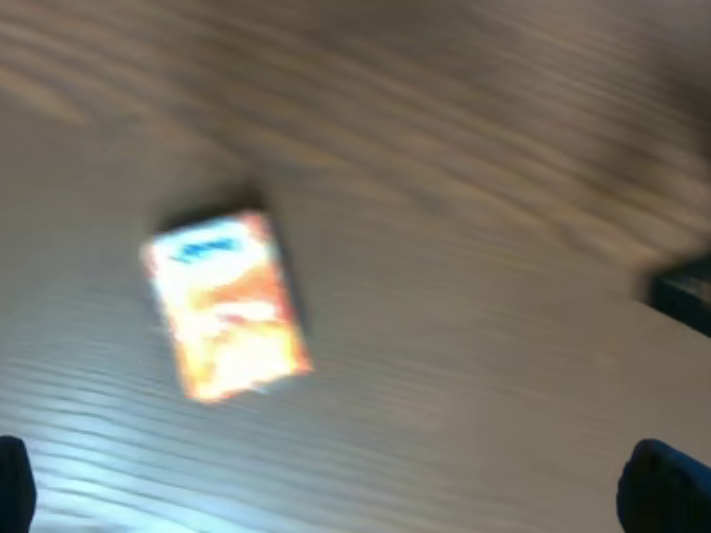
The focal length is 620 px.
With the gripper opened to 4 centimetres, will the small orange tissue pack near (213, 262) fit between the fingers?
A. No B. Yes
A

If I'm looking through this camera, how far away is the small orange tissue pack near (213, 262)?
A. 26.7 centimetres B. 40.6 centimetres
A

